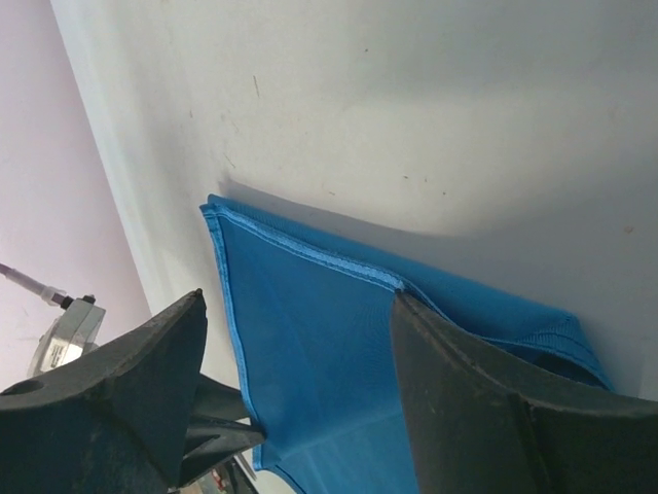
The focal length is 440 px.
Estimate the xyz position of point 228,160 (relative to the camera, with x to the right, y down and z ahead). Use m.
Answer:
(-0.062, -0.053, 0.269)

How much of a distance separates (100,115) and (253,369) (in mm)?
479

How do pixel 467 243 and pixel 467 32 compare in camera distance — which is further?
pixel 467 243

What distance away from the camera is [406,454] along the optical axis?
19.9 centimetres

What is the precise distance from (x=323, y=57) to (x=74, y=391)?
14.0 cm

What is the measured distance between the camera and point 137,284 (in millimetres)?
890

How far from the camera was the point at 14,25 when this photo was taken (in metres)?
0.671

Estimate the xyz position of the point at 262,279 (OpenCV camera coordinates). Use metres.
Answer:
(-0.040, 0.019, 0.264)

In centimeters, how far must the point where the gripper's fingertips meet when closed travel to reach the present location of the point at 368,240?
4.4

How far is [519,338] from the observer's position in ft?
0.416

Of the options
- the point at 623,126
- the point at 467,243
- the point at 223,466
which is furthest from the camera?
the point at 223,466

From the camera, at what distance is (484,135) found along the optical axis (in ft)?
0.395

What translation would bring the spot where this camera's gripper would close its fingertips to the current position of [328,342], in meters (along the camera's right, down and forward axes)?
(0.010, 0.031, 0.075)

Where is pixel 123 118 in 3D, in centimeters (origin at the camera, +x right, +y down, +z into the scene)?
(-22.7, -14.1, 47.4)

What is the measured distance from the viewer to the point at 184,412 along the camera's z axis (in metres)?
0.117

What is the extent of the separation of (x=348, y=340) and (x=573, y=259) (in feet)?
0.378

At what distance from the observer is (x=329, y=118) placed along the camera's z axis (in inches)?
6.80

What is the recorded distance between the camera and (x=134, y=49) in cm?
35.8

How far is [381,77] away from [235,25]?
0.336 feet

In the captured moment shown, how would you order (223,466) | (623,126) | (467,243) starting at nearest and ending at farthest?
(623,126) < (467,243) < (223,466)

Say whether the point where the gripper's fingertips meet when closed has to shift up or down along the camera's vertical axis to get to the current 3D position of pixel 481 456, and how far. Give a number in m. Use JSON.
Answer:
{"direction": "down", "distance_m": 0.018}

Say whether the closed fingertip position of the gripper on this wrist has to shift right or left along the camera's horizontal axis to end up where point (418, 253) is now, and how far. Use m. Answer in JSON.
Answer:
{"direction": "right", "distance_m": 0.042}

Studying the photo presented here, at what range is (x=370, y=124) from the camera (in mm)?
155

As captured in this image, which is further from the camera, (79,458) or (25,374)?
(25,374)

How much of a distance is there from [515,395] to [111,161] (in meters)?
0.691

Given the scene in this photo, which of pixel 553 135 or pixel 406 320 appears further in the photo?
pixel 406 320

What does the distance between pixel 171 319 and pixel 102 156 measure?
2.310 feet
